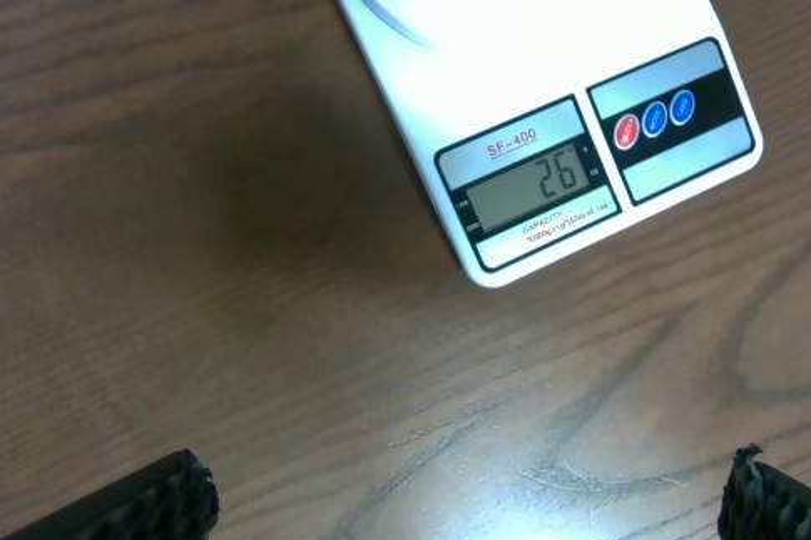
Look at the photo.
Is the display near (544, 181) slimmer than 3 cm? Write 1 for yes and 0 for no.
1

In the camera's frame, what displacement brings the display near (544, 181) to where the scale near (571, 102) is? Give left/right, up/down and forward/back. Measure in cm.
right 1.2 / up 3.4 / forward 0.1

